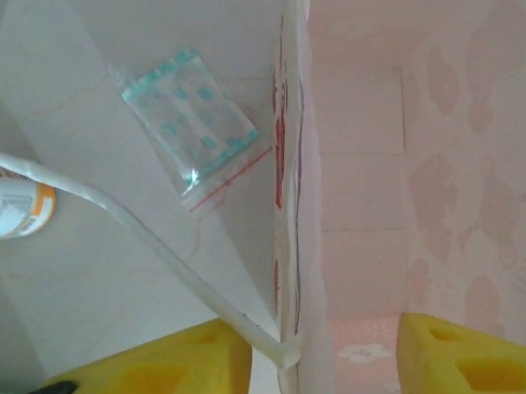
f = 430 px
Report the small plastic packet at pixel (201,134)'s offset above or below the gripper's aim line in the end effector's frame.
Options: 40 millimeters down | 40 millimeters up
40 millimeters down
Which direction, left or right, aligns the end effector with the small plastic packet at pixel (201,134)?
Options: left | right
left
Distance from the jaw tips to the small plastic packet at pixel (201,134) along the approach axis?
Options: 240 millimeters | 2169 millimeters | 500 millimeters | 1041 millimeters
240 millimeters
